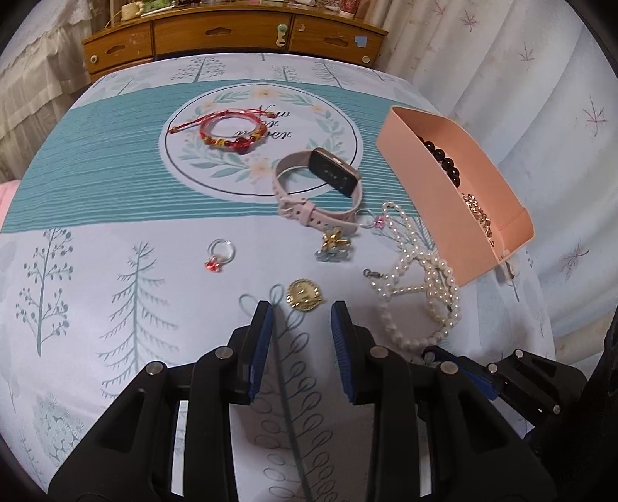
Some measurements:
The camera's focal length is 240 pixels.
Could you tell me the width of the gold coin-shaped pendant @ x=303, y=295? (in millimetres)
About 21 millimetres, judging by the image.
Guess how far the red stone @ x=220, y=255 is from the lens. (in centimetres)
Roughly 14 centimetres from the viewpoint.
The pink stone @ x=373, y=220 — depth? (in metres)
It's about 0.18 metres away.
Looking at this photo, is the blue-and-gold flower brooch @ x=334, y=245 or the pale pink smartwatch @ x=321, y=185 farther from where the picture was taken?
I think the pale pink smartwatch.
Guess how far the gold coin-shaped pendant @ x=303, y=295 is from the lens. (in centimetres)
About 14 centimetres from the camera.
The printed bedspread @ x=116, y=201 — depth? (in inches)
6 inches or so.
